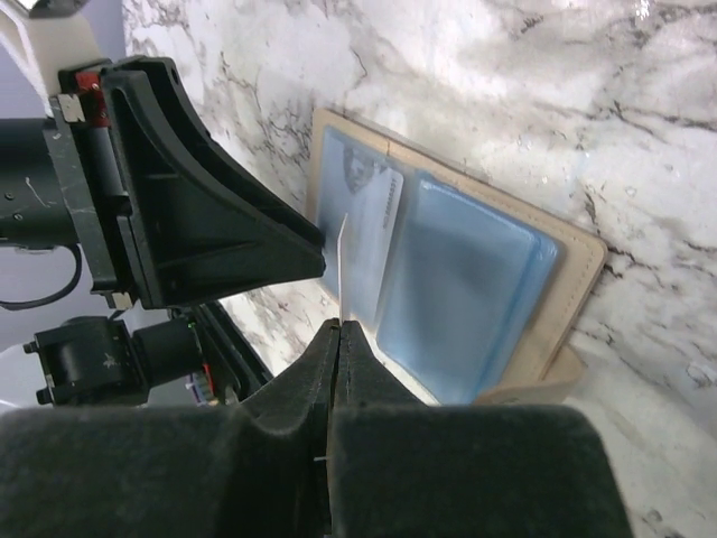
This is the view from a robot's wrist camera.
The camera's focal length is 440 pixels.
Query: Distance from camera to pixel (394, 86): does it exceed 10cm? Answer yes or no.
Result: Yes
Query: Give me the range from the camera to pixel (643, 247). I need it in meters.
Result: 0.132m
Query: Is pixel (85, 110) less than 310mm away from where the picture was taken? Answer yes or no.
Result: Yes
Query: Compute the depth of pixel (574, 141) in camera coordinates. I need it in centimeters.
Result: 14.1cm
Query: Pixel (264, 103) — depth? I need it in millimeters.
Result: 281mm
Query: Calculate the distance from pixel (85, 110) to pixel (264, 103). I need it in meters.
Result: 0.135m
